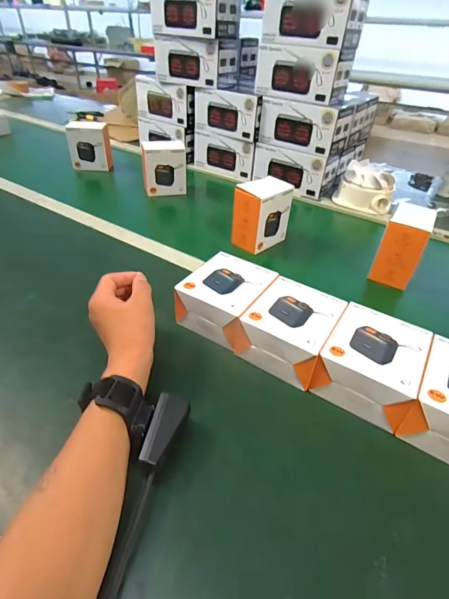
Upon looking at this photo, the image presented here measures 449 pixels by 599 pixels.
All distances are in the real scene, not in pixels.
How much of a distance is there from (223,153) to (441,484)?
861mm

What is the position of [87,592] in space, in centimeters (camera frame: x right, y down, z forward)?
(-9.1, 19.4, 22.8)

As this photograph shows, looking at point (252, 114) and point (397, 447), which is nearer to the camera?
point (397, 447)

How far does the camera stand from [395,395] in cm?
33.9

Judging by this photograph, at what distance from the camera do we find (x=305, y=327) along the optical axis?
396mm

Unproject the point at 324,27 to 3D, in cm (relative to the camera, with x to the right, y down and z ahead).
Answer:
(20.2, -54.6, 69.0)

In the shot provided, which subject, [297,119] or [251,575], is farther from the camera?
[297,119]

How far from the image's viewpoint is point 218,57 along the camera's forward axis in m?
0.808

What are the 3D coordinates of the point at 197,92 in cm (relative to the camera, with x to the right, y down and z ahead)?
(-6.8, -53.0, 88.0)

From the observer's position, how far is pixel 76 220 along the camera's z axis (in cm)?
68.2

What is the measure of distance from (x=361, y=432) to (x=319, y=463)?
2.63 inches

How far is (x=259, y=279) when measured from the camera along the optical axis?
0.466 meters

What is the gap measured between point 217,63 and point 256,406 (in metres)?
0.809

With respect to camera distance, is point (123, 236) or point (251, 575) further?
point (123, 236)

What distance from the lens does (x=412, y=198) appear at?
0.863 meters

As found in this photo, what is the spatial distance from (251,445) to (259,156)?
2.449 feet

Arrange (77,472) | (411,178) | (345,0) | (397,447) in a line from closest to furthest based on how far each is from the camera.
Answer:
(77,472) → (397,447) → (345,0) → (411,178)

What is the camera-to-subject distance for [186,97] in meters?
0.903

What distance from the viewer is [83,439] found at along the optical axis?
0.279 metres

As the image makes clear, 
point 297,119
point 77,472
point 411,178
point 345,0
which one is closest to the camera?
point 77,472

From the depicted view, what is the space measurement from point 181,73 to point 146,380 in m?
0.834

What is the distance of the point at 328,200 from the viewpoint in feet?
2.800

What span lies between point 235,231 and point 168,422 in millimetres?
434
